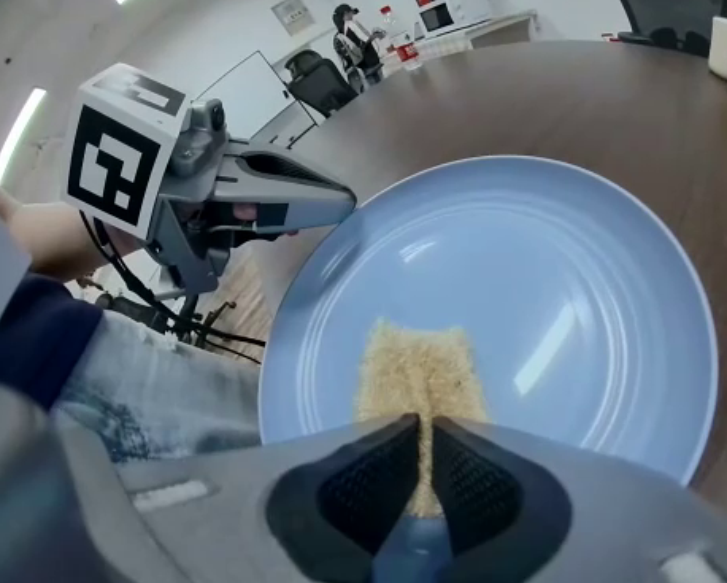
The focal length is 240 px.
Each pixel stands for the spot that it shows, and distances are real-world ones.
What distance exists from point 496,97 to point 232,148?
0.341 m

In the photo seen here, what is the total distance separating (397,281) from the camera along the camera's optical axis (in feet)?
0.571

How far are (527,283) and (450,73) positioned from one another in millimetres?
593

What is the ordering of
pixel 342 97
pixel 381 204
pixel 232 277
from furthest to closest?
pixel 232 277 → pixel 342 97 → pixel 381 204

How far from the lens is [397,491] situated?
0.091 metres

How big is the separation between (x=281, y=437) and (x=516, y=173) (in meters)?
0.240

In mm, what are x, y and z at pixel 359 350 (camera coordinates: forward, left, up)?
(162, 3, -40)

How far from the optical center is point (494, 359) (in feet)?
0.360

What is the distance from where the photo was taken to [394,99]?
0.489 meters

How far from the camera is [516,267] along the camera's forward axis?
125mm

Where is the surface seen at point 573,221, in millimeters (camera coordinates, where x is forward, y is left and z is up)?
(107, -123, 44)

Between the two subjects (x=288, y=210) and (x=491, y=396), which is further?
(x=288, y=210)

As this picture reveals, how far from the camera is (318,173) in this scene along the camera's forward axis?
0.184m

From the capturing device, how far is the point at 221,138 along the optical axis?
6.23 inches

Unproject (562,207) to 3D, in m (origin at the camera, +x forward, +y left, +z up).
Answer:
(0.114, -0.121, 0.055)

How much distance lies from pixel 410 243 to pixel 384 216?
0.116ft

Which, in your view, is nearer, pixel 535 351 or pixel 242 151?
pixel 535 351

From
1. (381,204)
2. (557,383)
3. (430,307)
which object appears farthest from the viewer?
(381,204)

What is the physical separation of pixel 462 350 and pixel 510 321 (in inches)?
1.22

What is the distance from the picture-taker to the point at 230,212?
0.499 ft

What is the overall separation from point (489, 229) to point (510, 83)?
0.335 m

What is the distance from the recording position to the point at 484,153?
202 mm

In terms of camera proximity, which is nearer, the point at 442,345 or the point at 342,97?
the point at 442,345
